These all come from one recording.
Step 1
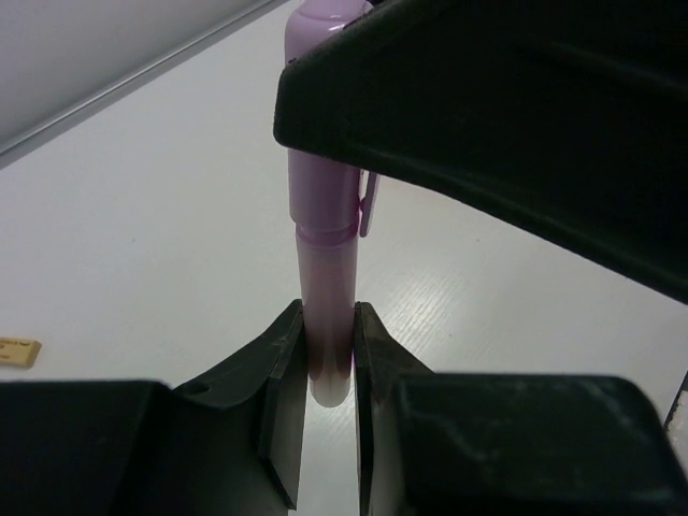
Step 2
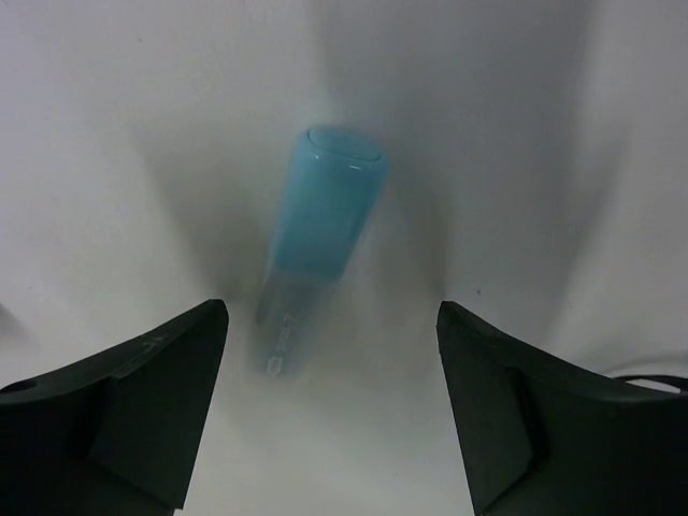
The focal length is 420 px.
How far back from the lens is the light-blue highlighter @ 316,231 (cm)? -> 12.6
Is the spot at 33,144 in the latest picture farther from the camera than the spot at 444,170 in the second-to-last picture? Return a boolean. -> True
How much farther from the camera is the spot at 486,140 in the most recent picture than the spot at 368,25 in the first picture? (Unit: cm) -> 5.7
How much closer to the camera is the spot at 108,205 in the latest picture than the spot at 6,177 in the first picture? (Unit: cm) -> 33.6
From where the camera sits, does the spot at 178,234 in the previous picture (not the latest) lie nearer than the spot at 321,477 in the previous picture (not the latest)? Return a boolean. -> False
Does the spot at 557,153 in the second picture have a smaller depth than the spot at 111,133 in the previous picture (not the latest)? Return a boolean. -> True
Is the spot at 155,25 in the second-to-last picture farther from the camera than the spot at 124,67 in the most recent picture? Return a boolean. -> True
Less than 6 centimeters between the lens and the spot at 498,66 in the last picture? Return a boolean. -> False
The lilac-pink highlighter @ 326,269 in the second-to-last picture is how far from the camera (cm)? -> 9.8
